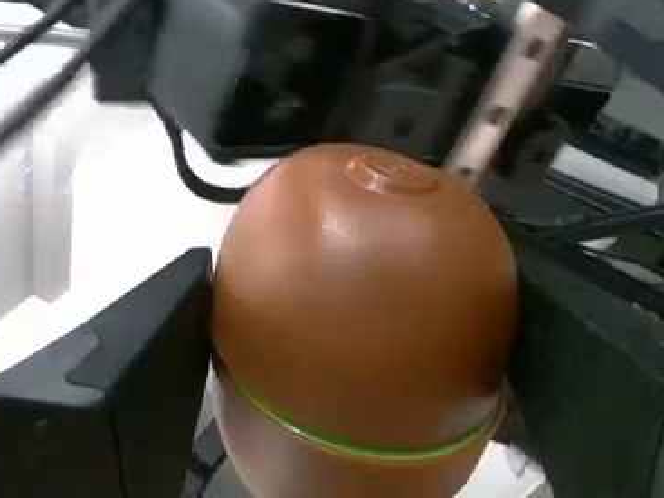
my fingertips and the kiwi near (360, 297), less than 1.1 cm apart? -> No
